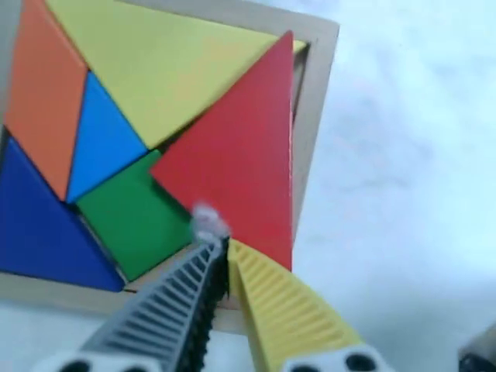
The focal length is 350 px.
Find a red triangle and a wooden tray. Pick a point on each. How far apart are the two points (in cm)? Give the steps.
Red triangle: at (241, 155), depth ≈ 11.8 cm
Wooden tray: at (317, 101), depth ≈ 12.8 cm
Difference across the image ≈ 3.4 cm
Depth difference = 12.8 − 11.8 = 1.0 cm
Distance = √(difference across the image² + depth difference²) = √(3.4² + 1.0²) = 3.5 cm
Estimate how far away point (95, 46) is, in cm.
12.2
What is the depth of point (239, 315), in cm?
12.6
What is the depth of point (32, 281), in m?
0.13
